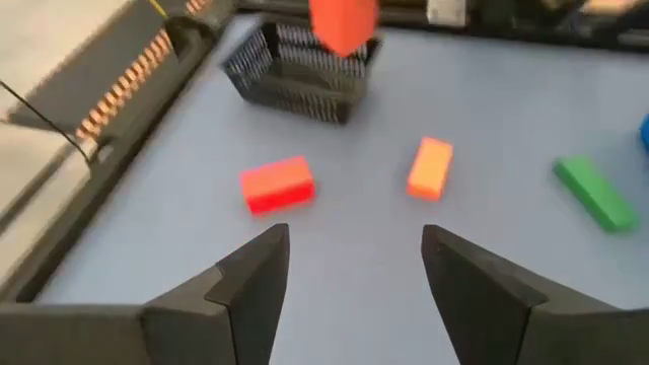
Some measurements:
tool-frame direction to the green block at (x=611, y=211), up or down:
down
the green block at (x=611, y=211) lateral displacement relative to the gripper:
9.3 in to the right
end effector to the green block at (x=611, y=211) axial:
6.4 in
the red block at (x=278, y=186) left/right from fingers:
2.1 in to the left
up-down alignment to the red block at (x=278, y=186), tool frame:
1.8 in down
